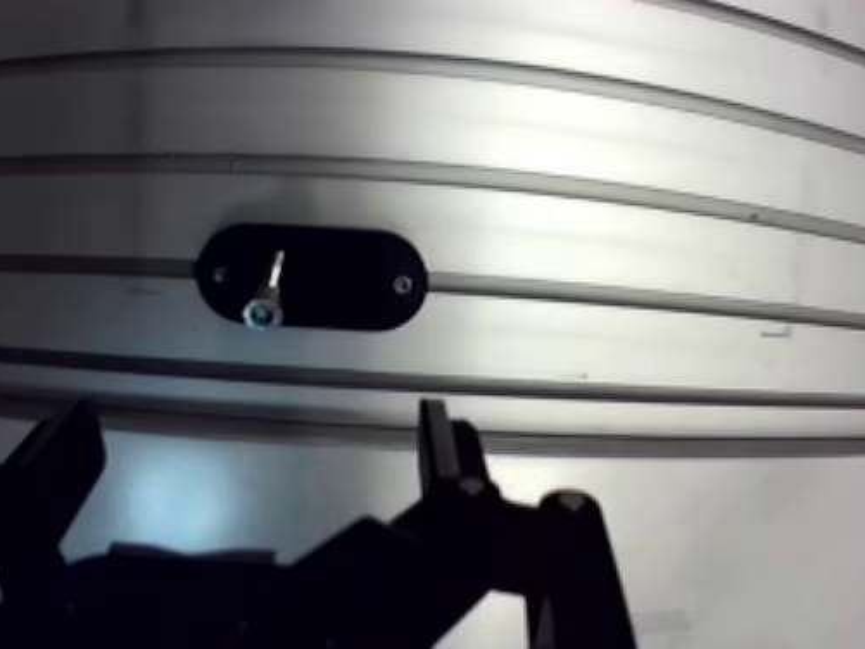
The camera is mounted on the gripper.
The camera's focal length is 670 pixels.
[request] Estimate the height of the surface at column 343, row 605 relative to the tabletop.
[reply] 23 centimetres
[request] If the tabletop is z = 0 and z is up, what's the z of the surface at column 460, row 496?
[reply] 19 centimetres
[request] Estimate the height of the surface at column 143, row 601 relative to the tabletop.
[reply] 22 centimetres
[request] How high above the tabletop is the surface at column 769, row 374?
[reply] 0 centimetres
